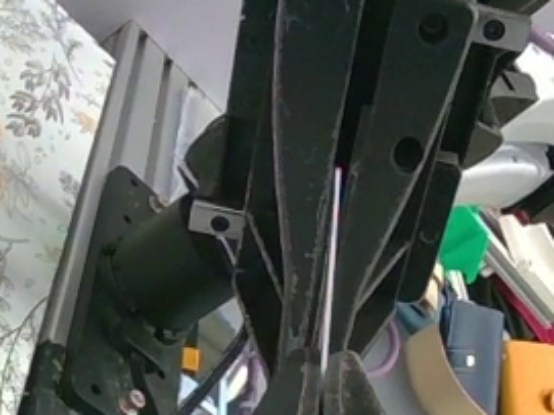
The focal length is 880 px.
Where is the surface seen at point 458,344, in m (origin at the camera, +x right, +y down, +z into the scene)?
(0.168, 0.126, 0.791)

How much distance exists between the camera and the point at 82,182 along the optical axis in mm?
550

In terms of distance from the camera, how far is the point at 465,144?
263 millimetres

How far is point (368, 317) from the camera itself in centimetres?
26.2

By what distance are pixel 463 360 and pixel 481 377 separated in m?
0.025

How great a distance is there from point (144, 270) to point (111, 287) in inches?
0.84

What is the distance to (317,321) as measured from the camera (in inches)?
8.50

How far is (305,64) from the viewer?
0.747 feet

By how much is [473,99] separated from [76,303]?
27.7cm

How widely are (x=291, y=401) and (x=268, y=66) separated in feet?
0.485

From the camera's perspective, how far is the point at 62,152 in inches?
21.74

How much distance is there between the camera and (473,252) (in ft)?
3.536

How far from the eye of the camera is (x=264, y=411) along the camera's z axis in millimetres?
110

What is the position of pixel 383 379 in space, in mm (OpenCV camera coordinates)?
(92, 148, 744)

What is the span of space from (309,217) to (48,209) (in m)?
0.312

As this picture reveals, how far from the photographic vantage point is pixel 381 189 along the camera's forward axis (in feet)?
0.739

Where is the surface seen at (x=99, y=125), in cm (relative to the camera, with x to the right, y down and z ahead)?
(-11.9, -5.4, 60.9)

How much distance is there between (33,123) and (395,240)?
0.341 meters
